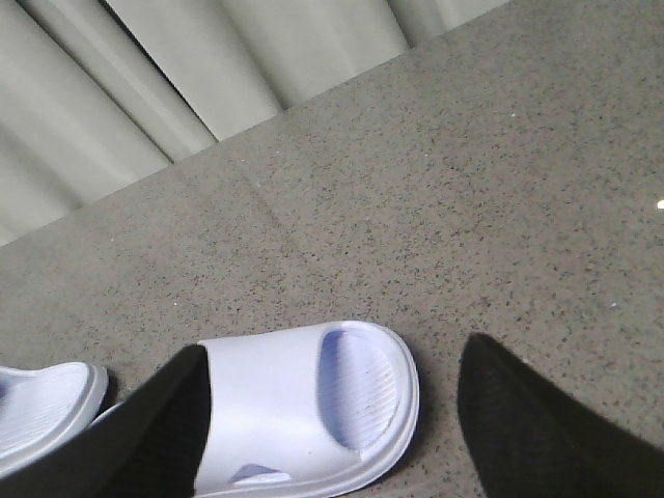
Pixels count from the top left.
Relative to the jaws and in their own frame, the slipper at 316,402 is 0.01 m to the left, 0.10 m down and 0.11 m forward.
